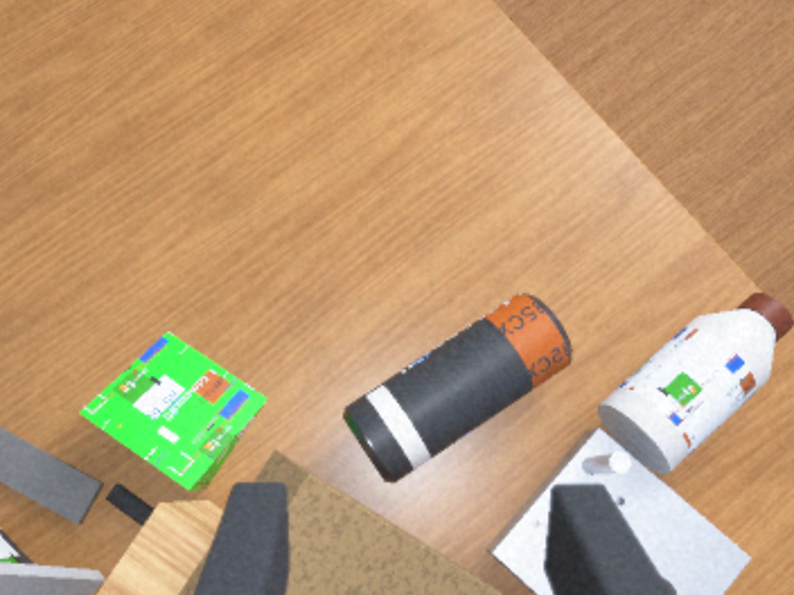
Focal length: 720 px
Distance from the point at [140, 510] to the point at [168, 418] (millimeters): 60
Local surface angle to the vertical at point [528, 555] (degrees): 90
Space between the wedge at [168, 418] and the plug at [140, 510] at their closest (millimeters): 26
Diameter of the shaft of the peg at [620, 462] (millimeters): 11
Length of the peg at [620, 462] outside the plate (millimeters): 52
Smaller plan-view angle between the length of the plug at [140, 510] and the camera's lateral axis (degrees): 34
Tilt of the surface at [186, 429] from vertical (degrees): 61
